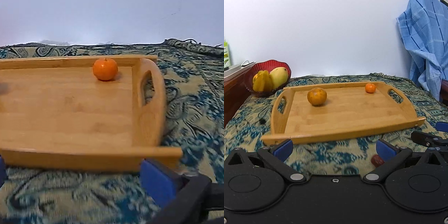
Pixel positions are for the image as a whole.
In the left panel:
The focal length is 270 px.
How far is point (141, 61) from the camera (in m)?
0.416
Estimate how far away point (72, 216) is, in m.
0.201
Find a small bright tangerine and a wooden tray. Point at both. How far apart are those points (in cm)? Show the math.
Small bright tangerine: at (105, 68), depth ≈ 38.7 cm
Wooden tray: at (40, 131), depth ≈ 29.7 cm
Difference across the image ≈ 11.3 cm
Depth difference = 38.7 - 29.7 = 9.0 cm
Straight-line distance = √(difference across the image² + depth difference²) = √(11.3² + 9.0²) = 14.4 cm
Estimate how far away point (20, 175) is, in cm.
24.6
